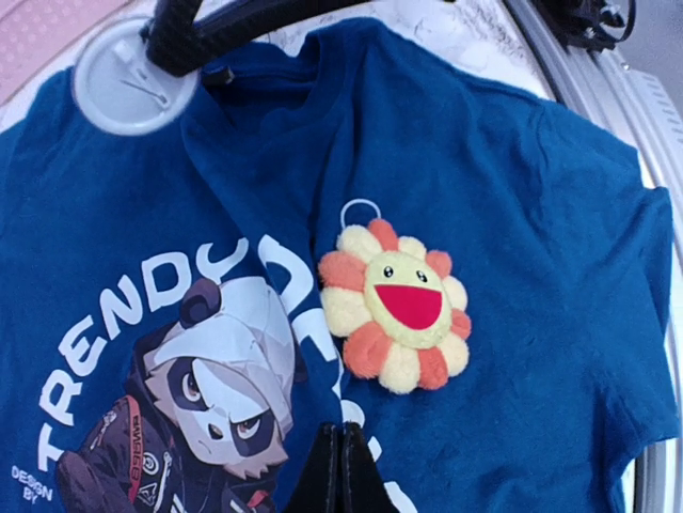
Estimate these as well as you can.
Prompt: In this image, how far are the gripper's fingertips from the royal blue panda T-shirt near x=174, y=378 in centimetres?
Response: 8.9 cm

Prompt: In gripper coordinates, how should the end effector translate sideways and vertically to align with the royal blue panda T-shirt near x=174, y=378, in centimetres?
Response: Left: 7.3 cm, down: 2.5 cm

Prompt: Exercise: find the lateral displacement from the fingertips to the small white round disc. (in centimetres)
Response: Left: 6.8 cm

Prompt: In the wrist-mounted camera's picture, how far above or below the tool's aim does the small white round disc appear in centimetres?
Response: Up: 9.2 cm

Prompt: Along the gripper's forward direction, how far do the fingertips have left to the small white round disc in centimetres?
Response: 4.4 cm

